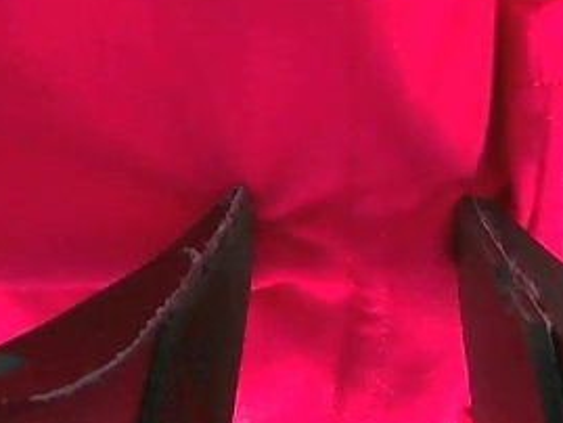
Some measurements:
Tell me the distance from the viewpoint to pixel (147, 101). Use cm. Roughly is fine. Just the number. 14
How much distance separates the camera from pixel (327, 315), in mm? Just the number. 155
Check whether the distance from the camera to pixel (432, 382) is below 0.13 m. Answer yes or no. no
